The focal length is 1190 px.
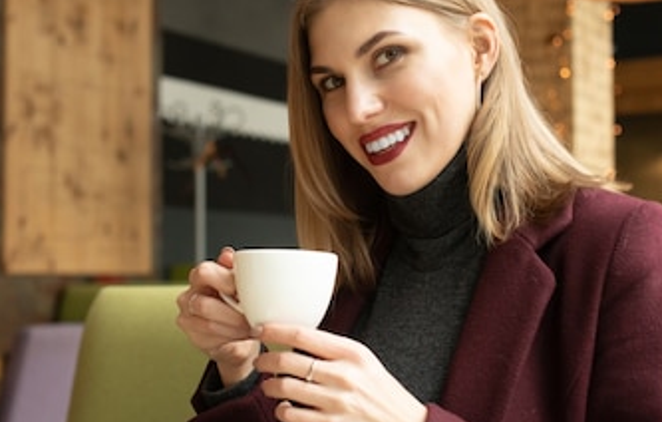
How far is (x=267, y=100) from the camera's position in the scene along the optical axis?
741 cm

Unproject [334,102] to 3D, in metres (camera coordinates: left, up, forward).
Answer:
(0.00, 0.13, 1.40)

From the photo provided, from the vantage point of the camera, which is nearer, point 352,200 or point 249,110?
point 352,200

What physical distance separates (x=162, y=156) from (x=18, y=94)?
1.08m

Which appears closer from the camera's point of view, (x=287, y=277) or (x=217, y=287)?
(x=287, y=277)

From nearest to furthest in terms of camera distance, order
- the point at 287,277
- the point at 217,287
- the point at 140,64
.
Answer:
the point at 287,277 → the point at 217,287 → the point at 140,64

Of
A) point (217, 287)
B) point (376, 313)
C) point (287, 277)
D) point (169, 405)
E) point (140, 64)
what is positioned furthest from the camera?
point (140, 64)

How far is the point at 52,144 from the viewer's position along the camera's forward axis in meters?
5.90

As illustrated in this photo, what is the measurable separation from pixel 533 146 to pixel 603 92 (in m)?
5.42

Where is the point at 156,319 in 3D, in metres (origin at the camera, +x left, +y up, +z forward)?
(0.28, -0.17, 1.89)

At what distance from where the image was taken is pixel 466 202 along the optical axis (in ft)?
4.83

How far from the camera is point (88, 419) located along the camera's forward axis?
6.28 ft

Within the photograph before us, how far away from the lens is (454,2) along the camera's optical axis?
1408 mm

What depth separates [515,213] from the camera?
1.40 m

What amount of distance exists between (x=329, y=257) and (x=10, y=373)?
10.1 feet

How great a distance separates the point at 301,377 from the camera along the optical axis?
99cm

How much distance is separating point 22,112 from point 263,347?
14.5ft

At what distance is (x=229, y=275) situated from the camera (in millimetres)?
1197

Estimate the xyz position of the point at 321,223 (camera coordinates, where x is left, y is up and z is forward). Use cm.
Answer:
(1, -2, 162)

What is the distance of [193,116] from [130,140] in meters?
0.56

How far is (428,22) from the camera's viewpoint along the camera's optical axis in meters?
1.38

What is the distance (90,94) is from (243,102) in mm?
1272

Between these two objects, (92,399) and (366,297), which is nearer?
(366,297)
